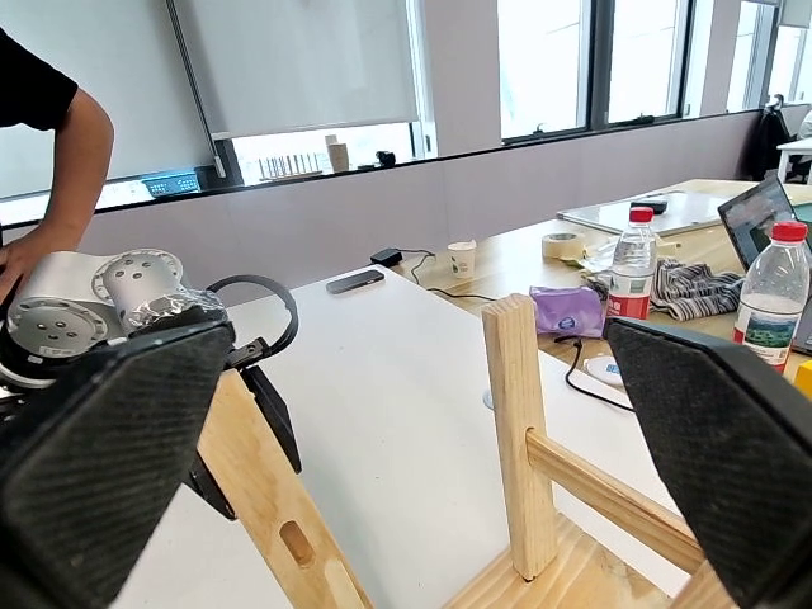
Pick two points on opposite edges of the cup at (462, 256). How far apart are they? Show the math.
Actual size: about 9.8 cm
Edges: (462, 242), (462, 278)
Size in pixels = 278 - 242 = 36 px
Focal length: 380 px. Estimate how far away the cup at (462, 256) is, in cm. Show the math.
Depth = focal length * actual size / size in pixels = 380 * 9.8 / 36 = 103.4 cm
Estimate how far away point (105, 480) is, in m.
0.056
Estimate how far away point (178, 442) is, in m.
0.074
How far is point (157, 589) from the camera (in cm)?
35.8
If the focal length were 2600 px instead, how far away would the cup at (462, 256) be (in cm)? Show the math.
Depth = focal length * actual size / size in pixels = 2600 * 9.8 / 36 = 707.8 cm
